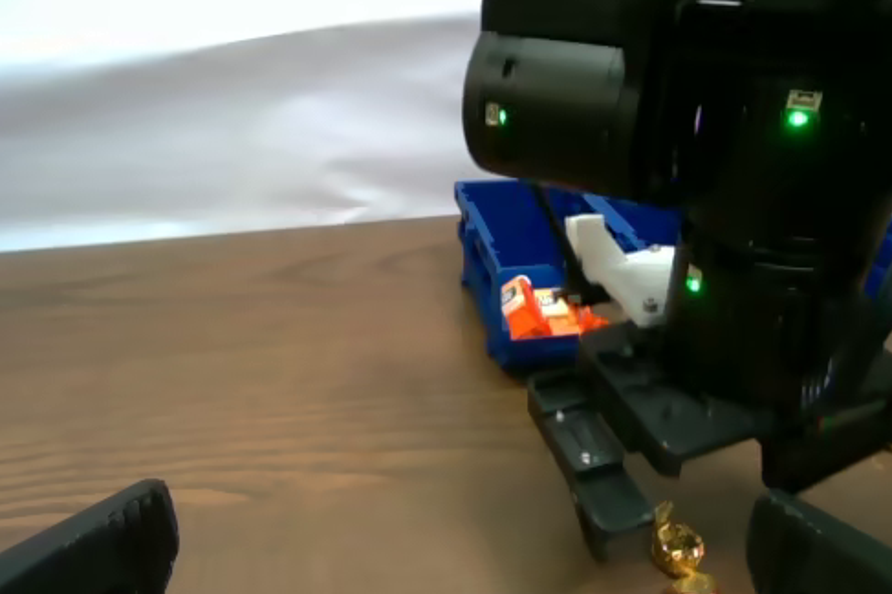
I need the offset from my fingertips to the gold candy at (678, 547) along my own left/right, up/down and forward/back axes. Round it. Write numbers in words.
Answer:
Right ten centimetres / down fifteen centimetres / forward thirteen centimetres.
